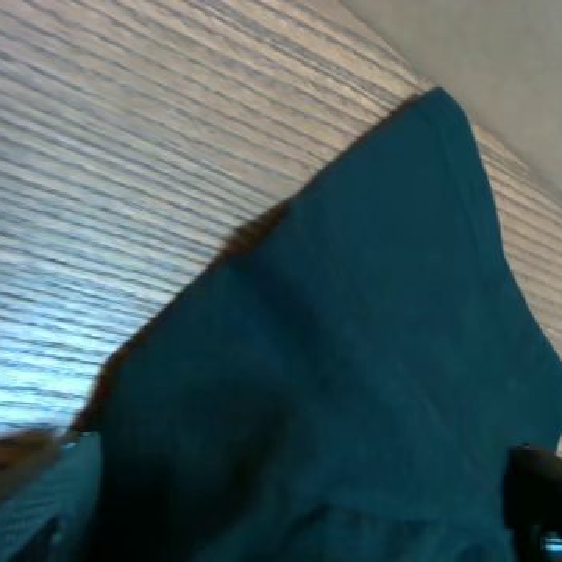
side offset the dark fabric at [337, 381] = Right 0.4 in
